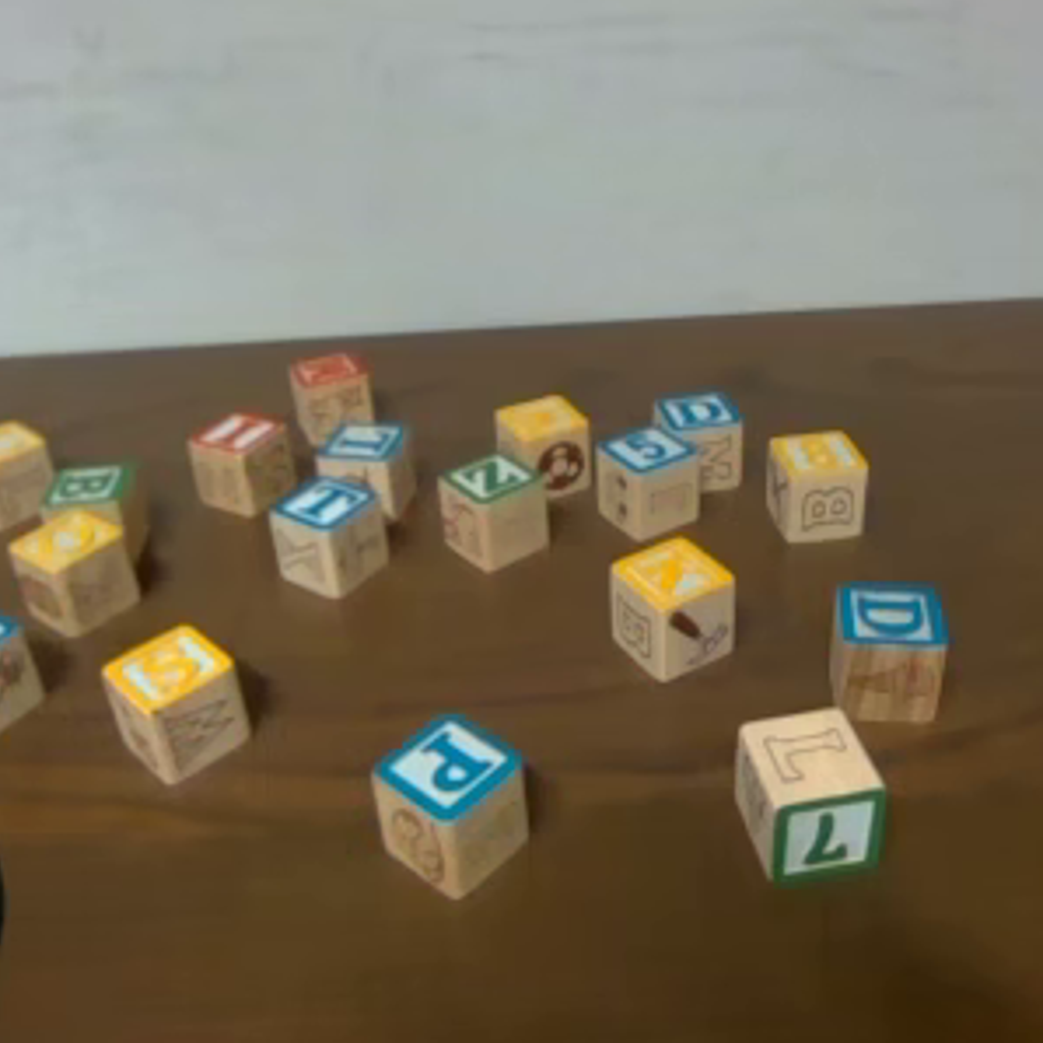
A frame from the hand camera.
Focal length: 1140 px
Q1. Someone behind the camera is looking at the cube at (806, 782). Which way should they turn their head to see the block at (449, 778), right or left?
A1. Left.

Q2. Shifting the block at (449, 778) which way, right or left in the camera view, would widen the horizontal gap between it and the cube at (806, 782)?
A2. Left.

